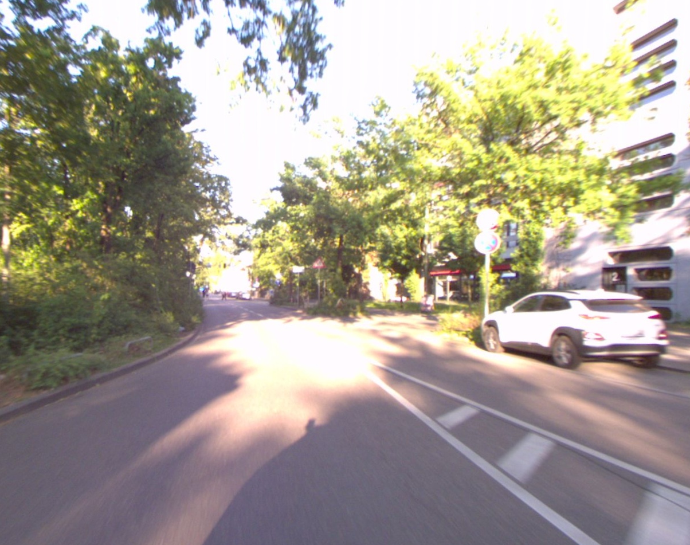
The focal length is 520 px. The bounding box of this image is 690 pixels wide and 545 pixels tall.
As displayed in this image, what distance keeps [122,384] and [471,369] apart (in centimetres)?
703

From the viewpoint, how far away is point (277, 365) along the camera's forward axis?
35.9 ft

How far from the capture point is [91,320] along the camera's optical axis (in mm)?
10843

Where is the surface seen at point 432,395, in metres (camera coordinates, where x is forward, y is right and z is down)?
(8.29, 1.19, 1.87)

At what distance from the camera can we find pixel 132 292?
14.0 m

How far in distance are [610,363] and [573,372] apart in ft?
3.65

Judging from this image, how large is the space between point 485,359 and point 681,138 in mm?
14189

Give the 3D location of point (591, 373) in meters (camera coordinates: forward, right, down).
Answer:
(11.62, 4.64, 2.03)

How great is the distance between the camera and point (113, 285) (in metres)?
13.0

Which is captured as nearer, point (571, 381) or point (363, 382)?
point (363, 382)

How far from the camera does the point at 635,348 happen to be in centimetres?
1106

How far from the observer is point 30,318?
354 inches

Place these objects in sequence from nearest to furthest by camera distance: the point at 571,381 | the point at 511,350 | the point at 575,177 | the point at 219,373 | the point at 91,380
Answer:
the point at 91,380 → the point at 219,373 → the point at 571,381 → the point at 511,350 → the point at 575,177

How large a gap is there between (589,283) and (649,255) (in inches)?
145

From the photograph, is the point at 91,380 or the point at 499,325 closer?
the point at 91,380

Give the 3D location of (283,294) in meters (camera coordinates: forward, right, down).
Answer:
(53.08, -6.81, 2.33)

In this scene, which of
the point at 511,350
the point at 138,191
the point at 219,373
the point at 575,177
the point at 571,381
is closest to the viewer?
the point at 219,373

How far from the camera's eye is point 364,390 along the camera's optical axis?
28.0 ft

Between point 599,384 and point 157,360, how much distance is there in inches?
337

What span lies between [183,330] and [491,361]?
33.3ft

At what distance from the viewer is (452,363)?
1220 cm

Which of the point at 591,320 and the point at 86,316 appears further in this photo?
the point at 591,320

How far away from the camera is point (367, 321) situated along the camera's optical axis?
86.6 ft
